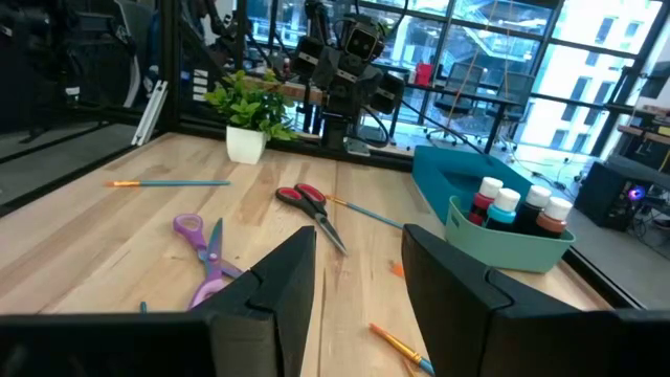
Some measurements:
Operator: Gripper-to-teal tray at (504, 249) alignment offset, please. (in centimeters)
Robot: Right 20.7cm; down 17.2cm.
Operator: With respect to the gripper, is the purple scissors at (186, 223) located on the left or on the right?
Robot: Left.
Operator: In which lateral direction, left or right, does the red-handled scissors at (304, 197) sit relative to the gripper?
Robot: Left.
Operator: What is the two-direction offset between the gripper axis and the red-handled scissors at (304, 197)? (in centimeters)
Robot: Left 5.8cm; down 14.7cm.
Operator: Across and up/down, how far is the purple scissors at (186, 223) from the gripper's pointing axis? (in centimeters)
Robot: Left 19.6cm; down 13.7cm.
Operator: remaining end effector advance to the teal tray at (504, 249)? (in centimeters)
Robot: About 28.4cm.
